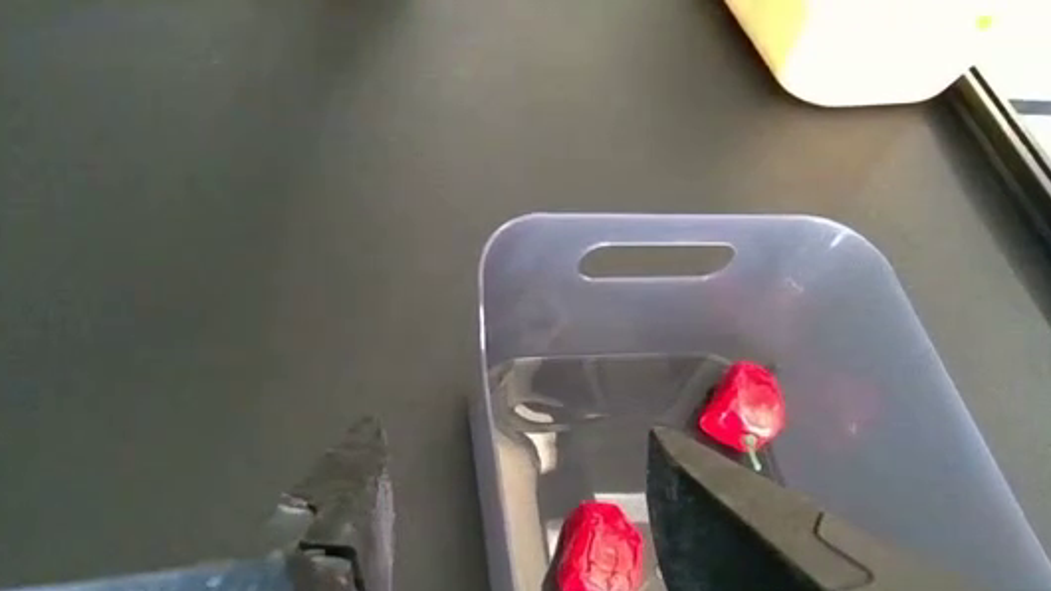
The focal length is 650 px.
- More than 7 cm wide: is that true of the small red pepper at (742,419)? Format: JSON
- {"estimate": false}
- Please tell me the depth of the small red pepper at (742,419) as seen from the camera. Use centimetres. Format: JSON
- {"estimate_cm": 24.6}
